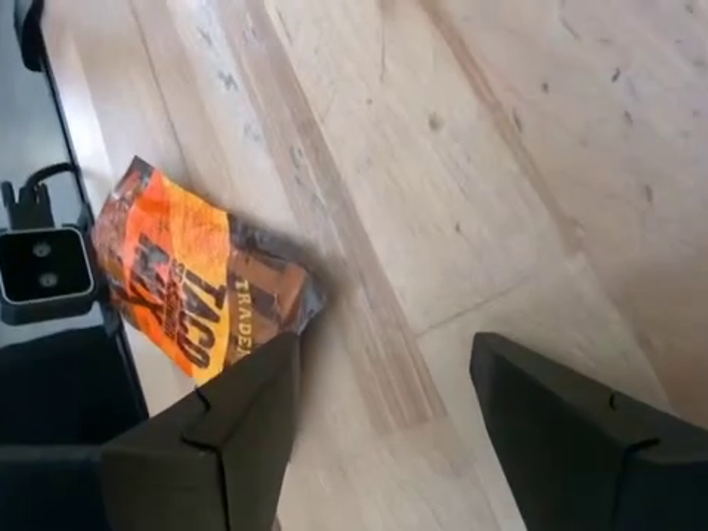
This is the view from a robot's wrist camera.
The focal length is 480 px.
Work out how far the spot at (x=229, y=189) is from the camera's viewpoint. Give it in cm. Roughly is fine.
About 17 centimeters
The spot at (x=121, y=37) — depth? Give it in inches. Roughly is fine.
About 8 inches
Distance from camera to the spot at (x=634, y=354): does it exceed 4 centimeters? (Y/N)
Y
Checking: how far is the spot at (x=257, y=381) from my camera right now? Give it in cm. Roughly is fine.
About 8 centimeters
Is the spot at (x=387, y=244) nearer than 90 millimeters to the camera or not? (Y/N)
N
